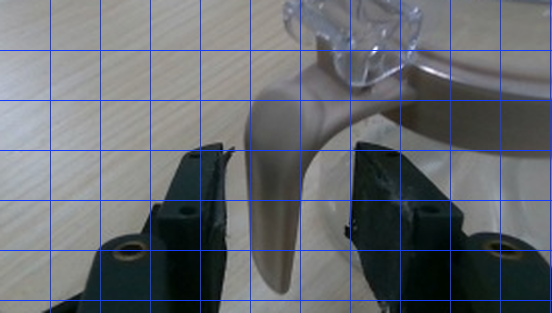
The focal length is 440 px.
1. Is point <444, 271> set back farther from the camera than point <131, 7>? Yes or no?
No.
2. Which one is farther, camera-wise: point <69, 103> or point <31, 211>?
point <69, 103>
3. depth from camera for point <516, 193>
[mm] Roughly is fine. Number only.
176
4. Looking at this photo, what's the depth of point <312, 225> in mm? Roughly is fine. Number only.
169
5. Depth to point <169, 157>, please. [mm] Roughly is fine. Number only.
194
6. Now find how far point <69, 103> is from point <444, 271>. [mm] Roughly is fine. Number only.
202
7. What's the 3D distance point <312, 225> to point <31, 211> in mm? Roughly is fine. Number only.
116
